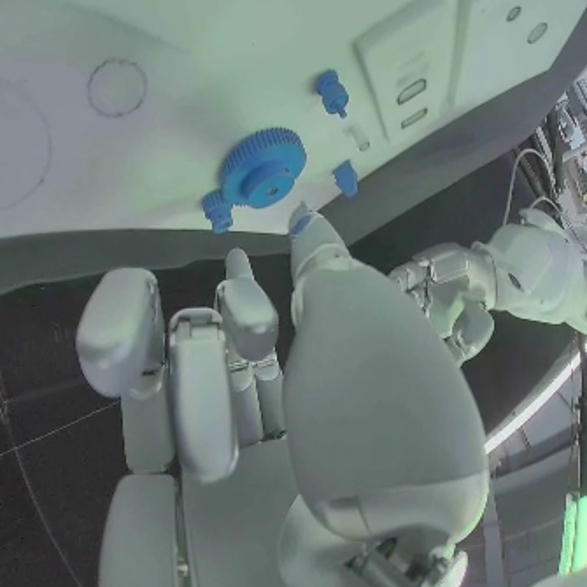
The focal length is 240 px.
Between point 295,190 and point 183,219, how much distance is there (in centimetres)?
10.8

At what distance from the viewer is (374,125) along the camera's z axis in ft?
0.560

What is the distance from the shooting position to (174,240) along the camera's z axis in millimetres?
200

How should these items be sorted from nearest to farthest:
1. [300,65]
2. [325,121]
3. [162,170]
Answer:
[300,65] < [162,170] < [325,121]

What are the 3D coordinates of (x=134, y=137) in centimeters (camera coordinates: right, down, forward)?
(-7.5, -5.8, 8.7)

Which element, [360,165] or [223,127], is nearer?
[223,127]

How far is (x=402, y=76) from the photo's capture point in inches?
4.48

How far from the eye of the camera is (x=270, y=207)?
234mm

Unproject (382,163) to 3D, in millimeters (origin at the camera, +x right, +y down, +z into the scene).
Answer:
(105, -124, 253)

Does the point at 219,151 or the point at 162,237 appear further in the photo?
the point at 162,237

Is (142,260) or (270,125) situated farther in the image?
(142,260)

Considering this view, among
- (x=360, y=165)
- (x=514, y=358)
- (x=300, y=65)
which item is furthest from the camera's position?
(x=514, y=358)

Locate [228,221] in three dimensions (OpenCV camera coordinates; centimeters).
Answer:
(-4.8, -4.3, 16.9)

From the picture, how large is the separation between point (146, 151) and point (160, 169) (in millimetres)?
16

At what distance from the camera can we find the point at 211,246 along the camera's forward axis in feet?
0.832

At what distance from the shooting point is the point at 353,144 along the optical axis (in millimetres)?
189

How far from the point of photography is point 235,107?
0.345 ft

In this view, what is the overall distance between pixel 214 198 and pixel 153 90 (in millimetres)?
87

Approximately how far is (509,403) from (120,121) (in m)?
1.600

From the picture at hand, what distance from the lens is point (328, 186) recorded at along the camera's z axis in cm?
25.4

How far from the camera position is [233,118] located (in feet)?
0.364

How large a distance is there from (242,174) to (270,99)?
42 millimetres

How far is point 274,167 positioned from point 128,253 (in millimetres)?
137
